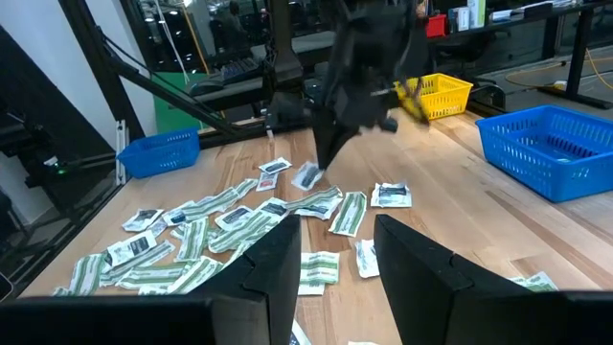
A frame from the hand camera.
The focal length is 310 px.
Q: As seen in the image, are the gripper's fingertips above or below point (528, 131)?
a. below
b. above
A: a
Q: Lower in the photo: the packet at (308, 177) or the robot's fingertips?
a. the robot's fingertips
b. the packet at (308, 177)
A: a
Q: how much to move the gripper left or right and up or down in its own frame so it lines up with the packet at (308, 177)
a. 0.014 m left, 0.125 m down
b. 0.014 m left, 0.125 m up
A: a
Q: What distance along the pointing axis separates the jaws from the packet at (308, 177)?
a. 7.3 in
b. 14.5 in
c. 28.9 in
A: b
